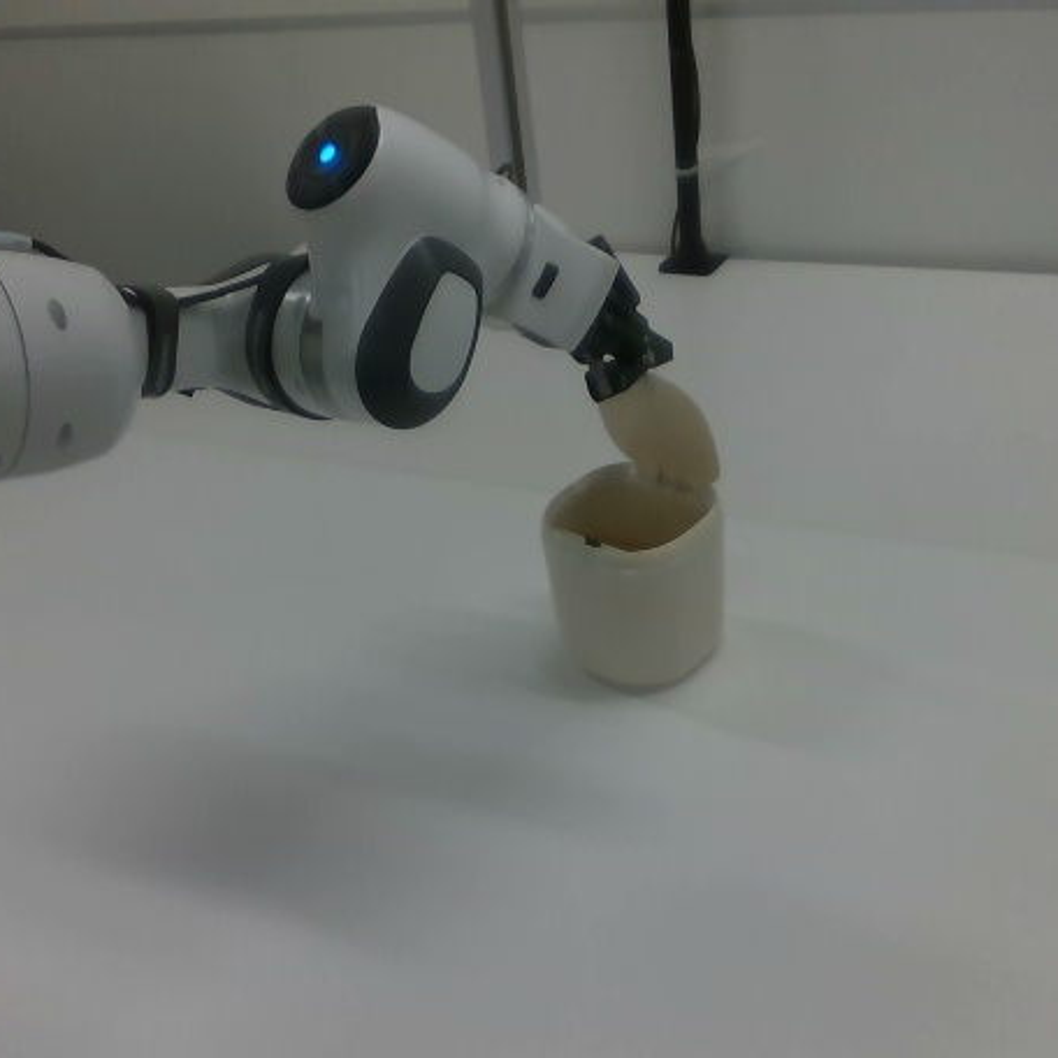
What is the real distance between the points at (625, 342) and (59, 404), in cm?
47.8
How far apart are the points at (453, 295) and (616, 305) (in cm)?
21.9
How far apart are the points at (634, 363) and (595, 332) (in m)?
0.05
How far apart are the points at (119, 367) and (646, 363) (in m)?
0.46
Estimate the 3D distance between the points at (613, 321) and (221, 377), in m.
0.28
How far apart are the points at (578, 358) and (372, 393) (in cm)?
21.5
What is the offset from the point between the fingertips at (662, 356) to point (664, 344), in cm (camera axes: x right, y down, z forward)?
0.0, -0.7, -1.5
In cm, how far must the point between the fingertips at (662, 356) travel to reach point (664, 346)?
1.8
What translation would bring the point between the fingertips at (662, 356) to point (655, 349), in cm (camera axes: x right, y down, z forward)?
-0.8, -0.2, -2.5
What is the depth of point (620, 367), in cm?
98.5
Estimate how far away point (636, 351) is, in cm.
102.4
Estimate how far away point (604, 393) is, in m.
0.98
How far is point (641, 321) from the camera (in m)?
1.03
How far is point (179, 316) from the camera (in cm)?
83.0
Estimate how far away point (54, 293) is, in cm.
64.7
